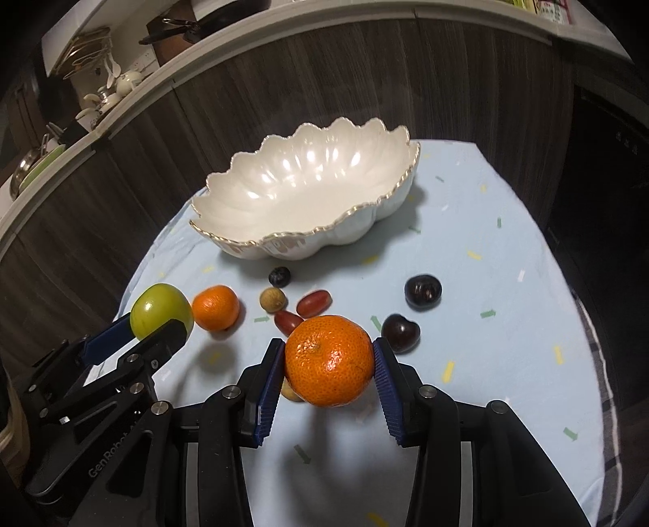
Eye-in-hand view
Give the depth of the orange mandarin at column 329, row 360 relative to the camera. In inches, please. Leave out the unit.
3.8
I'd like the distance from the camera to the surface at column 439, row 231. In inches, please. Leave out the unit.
9.1
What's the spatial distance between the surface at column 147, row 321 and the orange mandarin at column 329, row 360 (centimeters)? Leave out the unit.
11.7
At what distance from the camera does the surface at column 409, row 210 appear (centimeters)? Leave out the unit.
26.5
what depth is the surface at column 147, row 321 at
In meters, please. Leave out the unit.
0.125
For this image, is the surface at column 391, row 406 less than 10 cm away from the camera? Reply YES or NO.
YES
